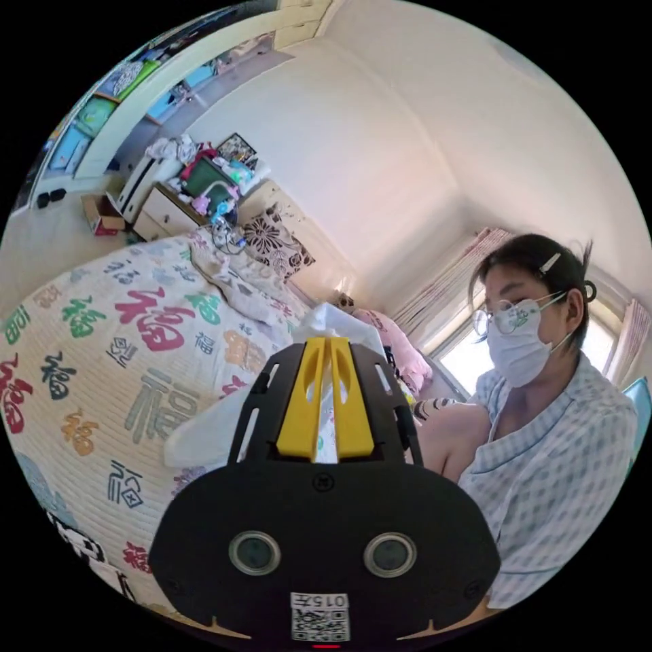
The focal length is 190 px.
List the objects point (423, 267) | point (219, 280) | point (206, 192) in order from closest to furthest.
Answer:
point (219, 280), point (206, 192), point (423, 267)

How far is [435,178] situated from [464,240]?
0.938 meters

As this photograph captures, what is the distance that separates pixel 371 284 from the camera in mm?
2143

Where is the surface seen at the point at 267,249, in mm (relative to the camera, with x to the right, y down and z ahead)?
(-464, -612, 1294)

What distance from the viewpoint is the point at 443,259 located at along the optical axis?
206.6cm

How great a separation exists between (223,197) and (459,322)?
236.6 cm

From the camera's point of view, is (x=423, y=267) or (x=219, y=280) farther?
(x=423, y=267)

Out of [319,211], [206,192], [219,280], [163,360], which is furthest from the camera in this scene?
[319,211]

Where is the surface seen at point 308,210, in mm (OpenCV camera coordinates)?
(-201, -1122, 1552)

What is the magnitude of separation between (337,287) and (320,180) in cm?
110.3

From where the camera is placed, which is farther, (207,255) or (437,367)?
(437,367)

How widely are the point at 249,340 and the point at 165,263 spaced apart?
43.5 centimetres

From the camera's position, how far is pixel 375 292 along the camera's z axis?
221.2cm

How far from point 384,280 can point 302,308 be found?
3.775ft

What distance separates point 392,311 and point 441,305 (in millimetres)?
581

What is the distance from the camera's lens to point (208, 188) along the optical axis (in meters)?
0.943

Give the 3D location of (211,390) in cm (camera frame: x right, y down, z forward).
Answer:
(-26.8, 13.3, 37.2)

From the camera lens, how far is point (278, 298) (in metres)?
1.200

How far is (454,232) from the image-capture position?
202.7 cm

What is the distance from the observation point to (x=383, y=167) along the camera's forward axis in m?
1.445

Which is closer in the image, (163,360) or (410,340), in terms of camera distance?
(163,360)

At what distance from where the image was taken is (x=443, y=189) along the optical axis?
5.470 ft

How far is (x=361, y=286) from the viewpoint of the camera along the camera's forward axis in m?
2.117
